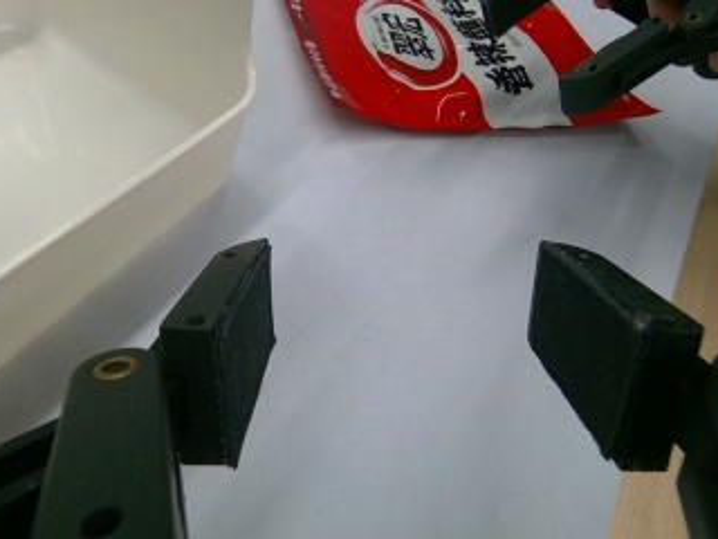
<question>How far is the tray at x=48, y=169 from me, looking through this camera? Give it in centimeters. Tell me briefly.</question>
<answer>From the viewpoint of this photo, the tray at x=48, y=169 is 19.0 centimeters away.</answer>
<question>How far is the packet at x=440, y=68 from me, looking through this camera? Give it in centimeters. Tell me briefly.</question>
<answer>From the viewpoint of this photo, the packet at x=440, y=68 is 29.0 centimeters away.</answer>
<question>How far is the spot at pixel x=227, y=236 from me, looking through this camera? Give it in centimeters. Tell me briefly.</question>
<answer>From the viewpoint of this photo, the spot at pixel x=227, y=236 is 19.7 centimeters away.</answer>
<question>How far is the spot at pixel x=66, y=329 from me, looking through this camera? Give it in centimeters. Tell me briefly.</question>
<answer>From the viewpoint of this photo, the spot at pixel x=66, y=329 is 16.1 centimeters away.</answer>
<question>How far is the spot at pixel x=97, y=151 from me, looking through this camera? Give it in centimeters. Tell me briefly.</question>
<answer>From the viewpoint of this photo, the spot at pixel x=97, y=151 is 20.0 centimeters away.</answer>
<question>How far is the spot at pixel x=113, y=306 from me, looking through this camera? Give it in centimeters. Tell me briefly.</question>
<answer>From the viewpoint of this photo, the spot at pixel x=113, y=306 is 16.9 centimeters away.</answer>
